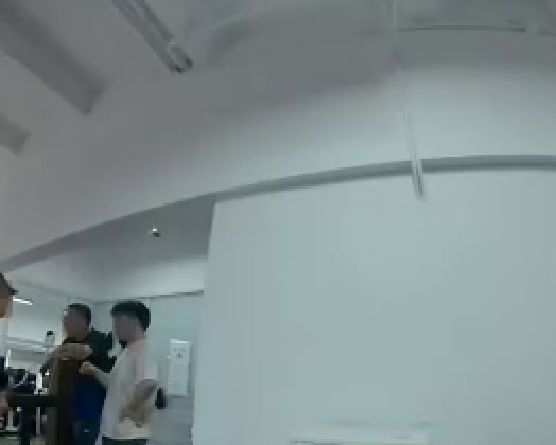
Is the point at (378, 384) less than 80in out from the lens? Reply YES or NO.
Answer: YES
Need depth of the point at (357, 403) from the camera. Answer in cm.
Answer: 100cm
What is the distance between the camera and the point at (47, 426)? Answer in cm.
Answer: 159cm
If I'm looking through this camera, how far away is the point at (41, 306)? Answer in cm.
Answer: 399cm
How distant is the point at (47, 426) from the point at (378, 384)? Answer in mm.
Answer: 2102mm
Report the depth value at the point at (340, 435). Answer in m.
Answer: 0.79m
